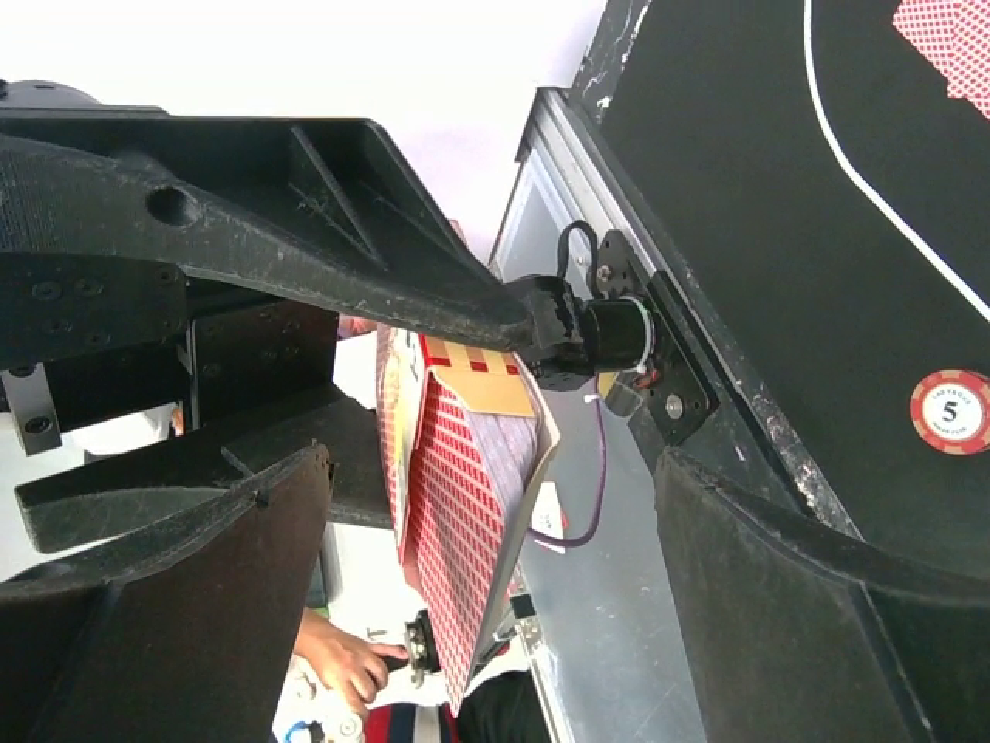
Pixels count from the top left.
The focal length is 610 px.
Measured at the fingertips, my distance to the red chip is 25.5 centimetres.
